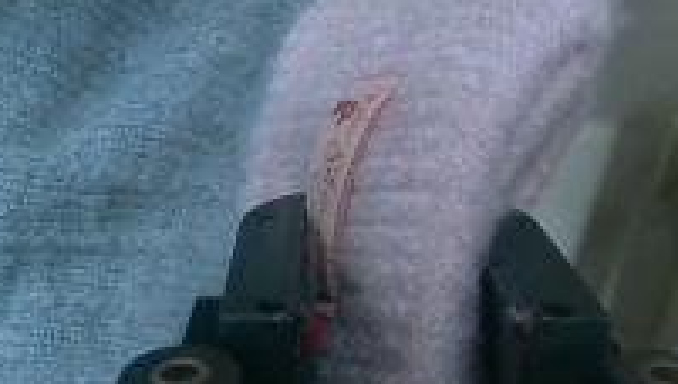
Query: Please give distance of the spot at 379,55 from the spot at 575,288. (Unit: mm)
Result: approx. 56 mm
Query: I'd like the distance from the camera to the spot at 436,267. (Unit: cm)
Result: approx. 9.2 cm
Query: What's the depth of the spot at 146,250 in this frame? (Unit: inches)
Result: approx. 5.2 in
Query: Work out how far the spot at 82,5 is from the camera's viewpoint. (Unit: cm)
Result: approx. 14.0 cm
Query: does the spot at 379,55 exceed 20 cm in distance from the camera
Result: no
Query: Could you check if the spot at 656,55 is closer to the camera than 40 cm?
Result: yes
